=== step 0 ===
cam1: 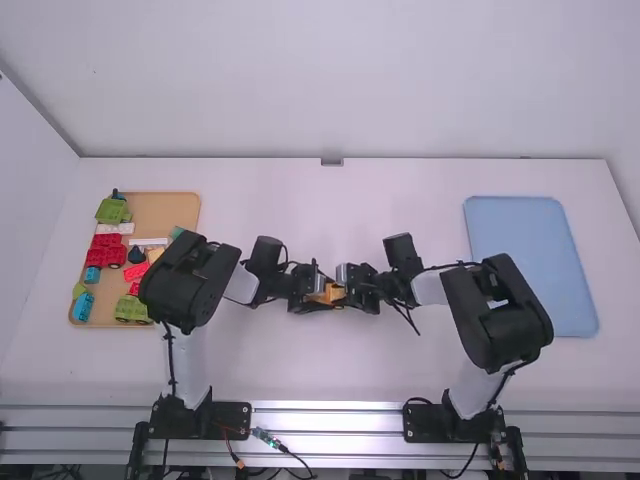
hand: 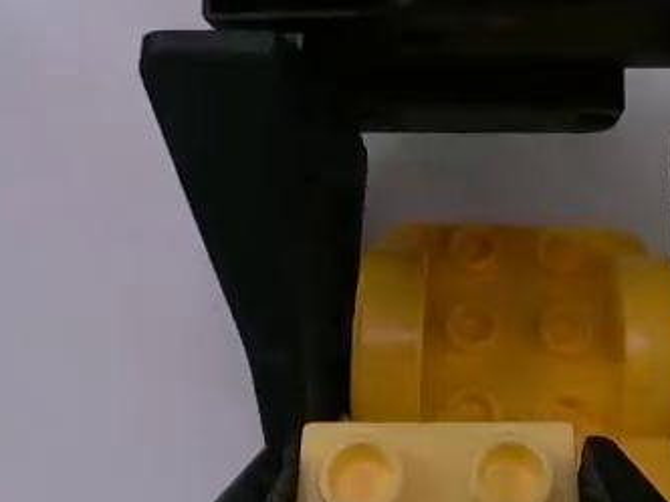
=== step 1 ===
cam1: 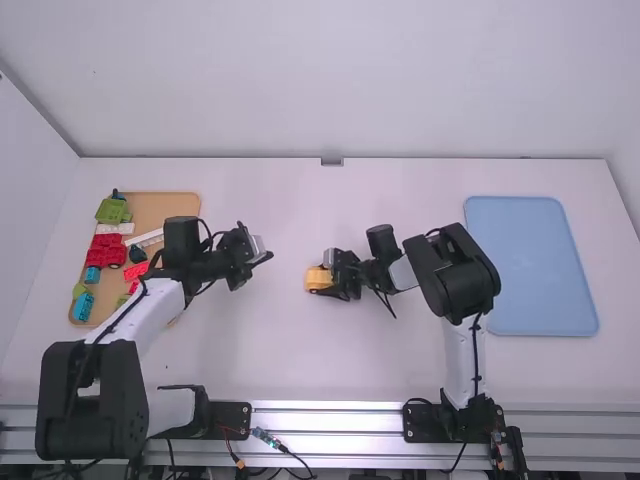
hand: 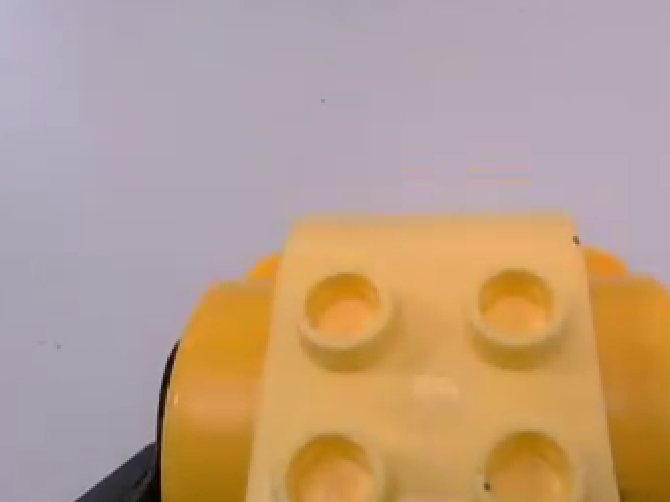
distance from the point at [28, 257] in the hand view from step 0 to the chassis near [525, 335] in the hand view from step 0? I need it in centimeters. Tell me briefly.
Best guess: 11.2 cm.
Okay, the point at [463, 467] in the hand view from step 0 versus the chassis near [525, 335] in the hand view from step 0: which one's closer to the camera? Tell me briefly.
Going with the point at [463, 467] in the hand view from step 0.
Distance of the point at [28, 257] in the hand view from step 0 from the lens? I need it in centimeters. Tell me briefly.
That's 18.3 cm.
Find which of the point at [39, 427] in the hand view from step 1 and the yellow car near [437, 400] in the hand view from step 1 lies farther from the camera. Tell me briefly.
I think the point at [39, 427] in the hand view from step 1.
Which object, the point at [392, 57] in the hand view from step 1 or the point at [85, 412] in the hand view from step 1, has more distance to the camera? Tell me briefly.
Looks like the point at [392, 57] in the hand view from step 1.
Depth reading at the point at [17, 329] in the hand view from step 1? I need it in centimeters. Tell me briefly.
Approximately 13.2 cm.
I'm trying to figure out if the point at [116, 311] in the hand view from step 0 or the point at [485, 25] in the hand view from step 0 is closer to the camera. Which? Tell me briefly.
Closer: the point at [485, 25] in the hand view from step 0
